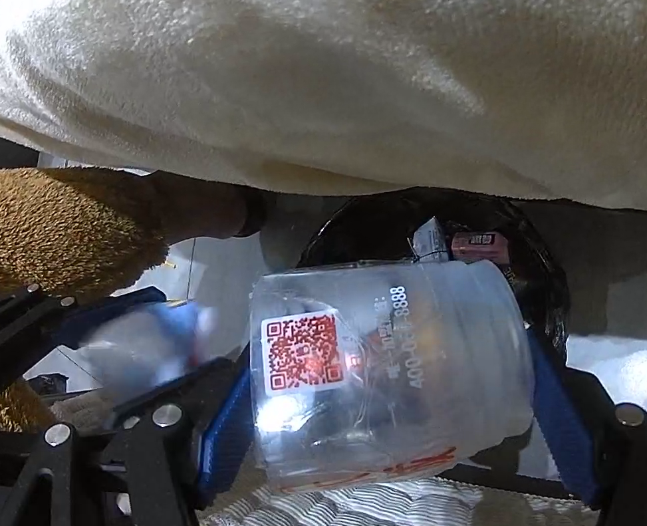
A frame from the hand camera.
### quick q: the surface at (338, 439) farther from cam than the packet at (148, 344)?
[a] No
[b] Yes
[a]

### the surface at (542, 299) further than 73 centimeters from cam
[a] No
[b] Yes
[a]

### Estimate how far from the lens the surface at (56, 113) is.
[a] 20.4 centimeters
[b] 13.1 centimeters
[b]

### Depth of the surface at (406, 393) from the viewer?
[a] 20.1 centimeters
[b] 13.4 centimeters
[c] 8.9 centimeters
[c]

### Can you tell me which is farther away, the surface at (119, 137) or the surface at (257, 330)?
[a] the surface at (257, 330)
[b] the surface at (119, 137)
[b]

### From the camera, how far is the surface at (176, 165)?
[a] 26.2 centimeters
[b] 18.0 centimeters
[b]

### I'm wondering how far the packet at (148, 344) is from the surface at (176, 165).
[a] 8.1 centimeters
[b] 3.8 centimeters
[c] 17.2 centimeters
[a]

